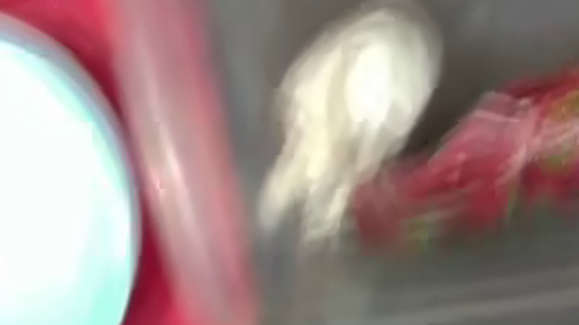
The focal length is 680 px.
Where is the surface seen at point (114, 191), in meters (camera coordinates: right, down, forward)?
(-0.076, 0.013, 0.296)

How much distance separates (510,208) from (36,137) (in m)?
0.20

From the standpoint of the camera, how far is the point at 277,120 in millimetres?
280

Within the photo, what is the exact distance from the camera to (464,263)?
10.63 inches

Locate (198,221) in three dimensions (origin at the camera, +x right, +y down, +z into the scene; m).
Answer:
(-0.039, 0.025, 0.293)

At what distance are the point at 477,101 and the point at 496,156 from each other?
26mm

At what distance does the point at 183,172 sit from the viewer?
11.54 inches

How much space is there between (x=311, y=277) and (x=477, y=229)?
7.2 cm

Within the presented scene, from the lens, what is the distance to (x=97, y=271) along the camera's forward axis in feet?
0.99

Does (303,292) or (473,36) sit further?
(303,292)

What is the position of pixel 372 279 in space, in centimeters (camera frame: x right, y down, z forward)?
(3.4, 4.8, 28.0)

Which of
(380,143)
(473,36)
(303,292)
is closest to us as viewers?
(380,143)

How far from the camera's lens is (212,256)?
29.3cm

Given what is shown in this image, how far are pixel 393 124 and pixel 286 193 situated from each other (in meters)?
0.06

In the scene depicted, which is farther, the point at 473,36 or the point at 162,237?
the point at 162,237

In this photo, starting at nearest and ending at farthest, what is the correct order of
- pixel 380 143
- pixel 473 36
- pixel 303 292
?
pixel 380 143 < pixel 473 36 < pixel 303 292

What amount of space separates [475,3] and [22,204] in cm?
21.5

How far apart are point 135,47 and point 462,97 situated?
14.0cm

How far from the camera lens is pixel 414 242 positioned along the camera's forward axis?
0.27 meters

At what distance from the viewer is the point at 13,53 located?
29.7 centimetres

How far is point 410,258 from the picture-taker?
0.27 metres

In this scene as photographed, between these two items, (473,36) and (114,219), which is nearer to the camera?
(473,36)

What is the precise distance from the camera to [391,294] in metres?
0.28
